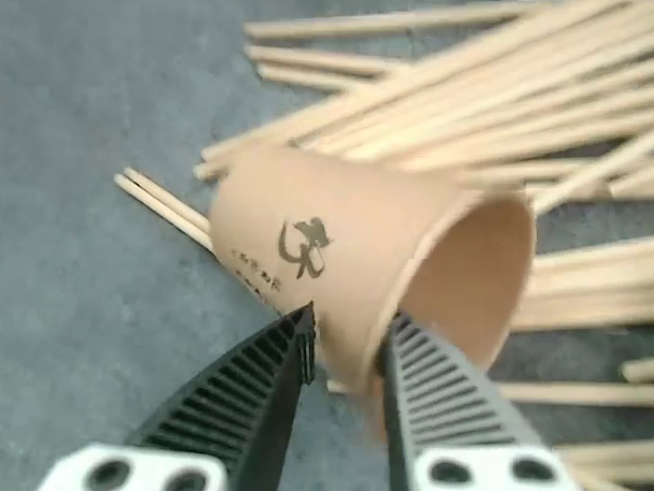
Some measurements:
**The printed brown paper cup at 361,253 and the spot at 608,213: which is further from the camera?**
The spot at 608,213

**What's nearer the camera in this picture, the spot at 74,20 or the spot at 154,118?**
The spot at 154,118

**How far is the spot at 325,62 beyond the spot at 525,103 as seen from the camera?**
4.1 centimeters

